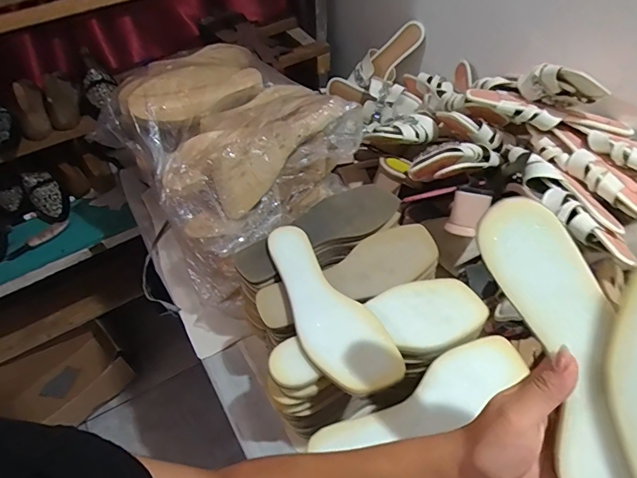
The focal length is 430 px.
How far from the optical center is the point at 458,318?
0.486 meters

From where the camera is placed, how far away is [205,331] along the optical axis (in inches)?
26.96

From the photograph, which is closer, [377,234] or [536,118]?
[377,234]

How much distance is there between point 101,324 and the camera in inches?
57.41

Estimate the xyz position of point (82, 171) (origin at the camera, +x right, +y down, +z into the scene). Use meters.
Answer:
(-0.631, -0.180, 1.159)

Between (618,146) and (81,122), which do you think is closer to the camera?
(618,146)

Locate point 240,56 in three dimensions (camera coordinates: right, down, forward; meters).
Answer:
(-0.140, -0.327, 0.775)

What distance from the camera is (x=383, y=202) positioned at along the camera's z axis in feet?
2.019

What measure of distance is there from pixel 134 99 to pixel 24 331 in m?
1.034

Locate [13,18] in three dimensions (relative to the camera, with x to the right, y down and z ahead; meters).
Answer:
(-0.553, -0.400, 0.786)

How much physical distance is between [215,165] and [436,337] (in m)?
0.355

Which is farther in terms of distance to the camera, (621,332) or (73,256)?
(73,256)

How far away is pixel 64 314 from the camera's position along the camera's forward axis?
1.380 metres

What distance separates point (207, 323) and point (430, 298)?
365mm

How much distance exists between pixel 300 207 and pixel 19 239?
2.747ft

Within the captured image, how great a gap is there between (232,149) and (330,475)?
41.0 centimetres

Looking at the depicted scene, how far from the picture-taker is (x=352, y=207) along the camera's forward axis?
0.603 metres

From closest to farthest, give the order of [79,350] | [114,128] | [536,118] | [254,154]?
1. [254,154]
2. [536,118]
3. [114,128]
4. [79,350]

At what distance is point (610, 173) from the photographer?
58.9 centimetres

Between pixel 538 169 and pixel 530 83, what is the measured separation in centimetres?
15.1

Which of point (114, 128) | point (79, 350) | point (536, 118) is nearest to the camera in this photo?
point (536, 118)

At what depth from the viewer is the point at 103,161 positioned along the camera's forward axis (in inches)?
44.80

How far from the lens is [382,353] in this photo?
44.0 cm
